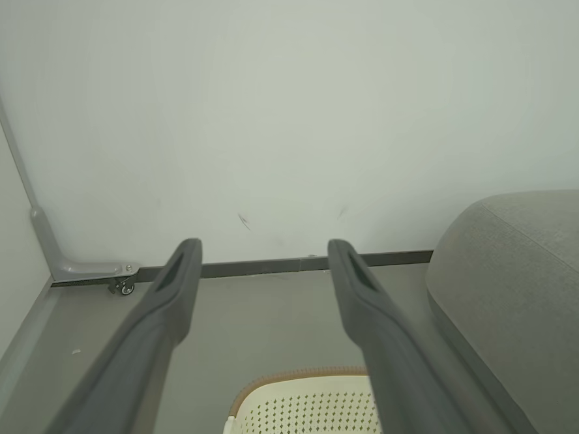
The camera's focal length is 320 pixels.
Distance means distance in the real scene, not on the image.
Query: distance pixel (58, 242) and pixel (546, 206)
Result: About 43.8 inches apart.
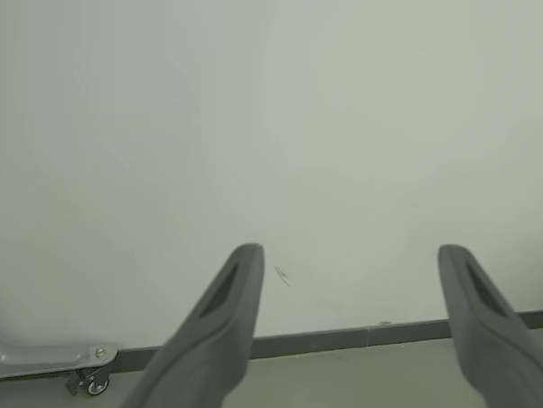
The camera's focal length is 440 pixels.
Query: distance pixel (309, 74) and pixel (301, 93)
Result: About 1.2 inches apart.
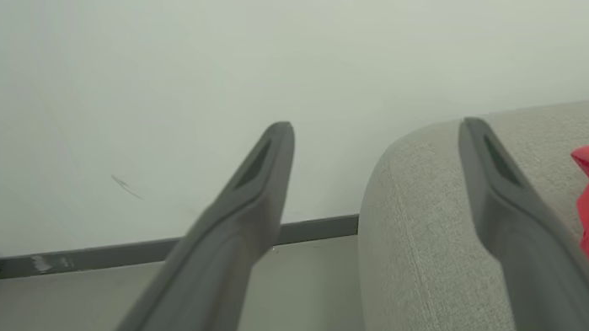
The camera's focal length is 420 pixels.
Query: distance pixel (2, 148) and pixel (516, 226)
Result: About 35.8 inches apart.
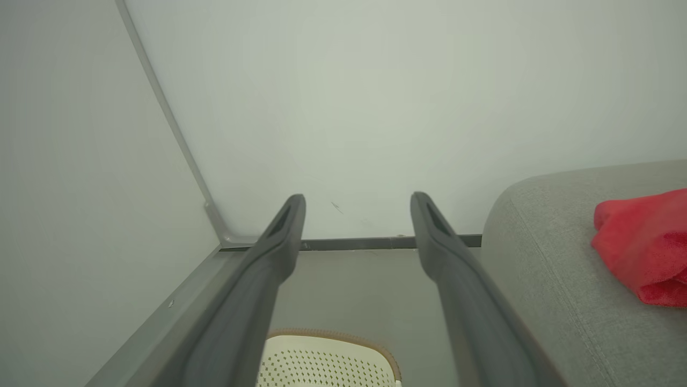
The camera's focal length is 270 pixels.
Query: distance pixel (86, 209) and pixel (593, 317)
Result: About 38.7 inches apart.
